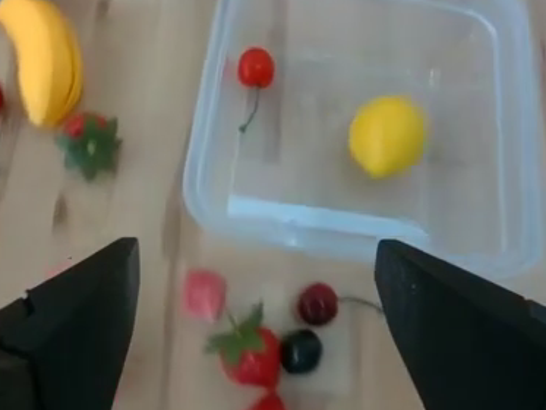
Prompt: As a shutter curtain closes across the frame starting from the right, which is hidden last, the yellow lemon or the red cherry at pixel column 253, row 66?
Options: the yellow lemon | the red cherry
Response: the red cherry

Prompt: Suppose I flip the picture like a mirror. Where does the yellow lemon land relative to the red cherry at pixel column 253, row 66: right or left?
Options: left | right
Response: left

